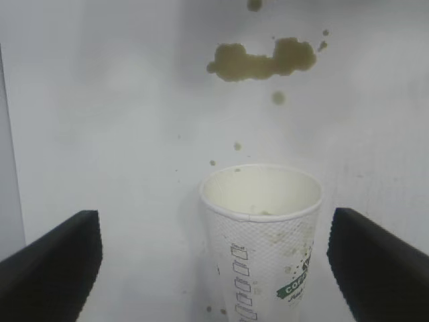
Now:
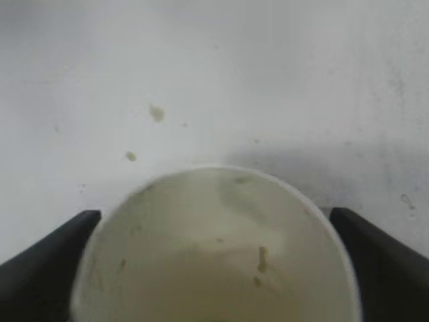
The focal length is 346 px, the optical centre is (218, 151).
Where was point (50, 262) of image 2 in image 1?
on the gripper
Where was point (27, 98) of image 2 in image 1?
[179, 119]
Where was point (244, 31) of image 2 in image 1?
[298, 128]
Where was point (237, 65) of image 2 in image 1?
[289, 140]
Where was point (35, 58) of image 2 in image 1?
[196, 104]
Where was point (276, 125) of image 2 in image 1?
[297, 171]
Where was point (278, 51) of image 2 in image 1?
[308, 140]
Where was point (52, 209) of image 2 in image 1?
[154, 179]
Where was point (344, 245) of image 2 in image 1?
on the gripper
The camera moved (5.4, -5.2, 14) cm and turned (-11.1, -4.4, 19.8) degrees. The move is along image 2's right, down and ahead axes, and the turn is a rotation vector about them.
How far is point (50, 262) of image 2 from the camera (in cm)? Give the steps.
In image 1: it moves with the camera, so can't triangulate
Depth ~ 9.3 cm
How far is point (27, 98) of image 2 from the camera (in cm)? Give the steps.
In image 1: (179, 119)
Lens distortion: small
Without the rotation = (179, 119) rotated by (11.1, 4.4, -19.8) degrees = (184, 62)
Parallax in x = 184 - 27 = 157 px
Pixels from centre = 184 - 218 = -34 px
Depth = (focal length * move right - pixels from centre * move ahead) / parallax = (346 * 5.4 - (-34) * 14) / 157 = (1868.4 - (-476)) / 157 = 2344.4 / 157 = 14.9 cm
